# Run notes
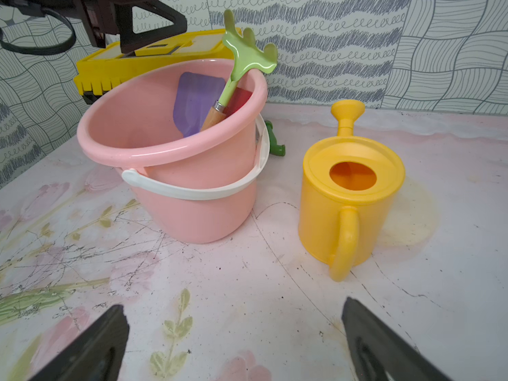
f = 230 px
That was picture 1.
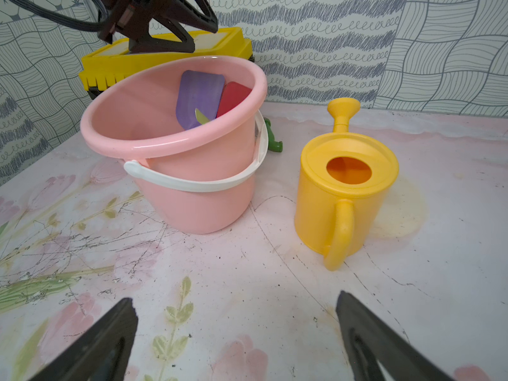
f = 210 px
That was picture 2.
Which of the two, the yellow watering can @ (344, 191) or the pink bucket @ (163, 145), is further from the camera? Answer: the yellow watering can
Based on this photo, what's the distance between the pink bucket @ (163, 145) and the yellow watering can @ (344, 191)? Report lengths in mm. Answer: 170 millimetres
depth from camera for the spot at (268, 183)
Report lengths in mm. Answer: 390 millimetres
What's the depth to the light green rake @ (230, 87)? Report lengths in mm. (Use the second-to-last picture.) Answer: 282 millimetres
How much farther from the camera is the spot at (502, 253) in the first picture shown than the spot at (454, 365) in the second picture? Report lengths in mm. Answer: 78 millimetres
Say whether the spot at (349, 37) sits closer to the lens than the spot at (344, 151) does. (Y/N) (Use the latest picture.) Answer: N
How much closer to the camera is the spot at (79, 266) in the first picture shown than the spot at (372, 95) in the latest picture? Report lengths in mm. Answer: 213 millimetres
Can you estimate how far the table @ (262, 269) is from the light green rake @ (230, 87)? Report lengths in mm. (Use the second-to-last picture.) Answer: 220 millimetres
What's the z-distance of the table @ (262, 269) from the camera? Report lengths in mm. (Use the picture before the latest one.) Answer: 305 millimetres
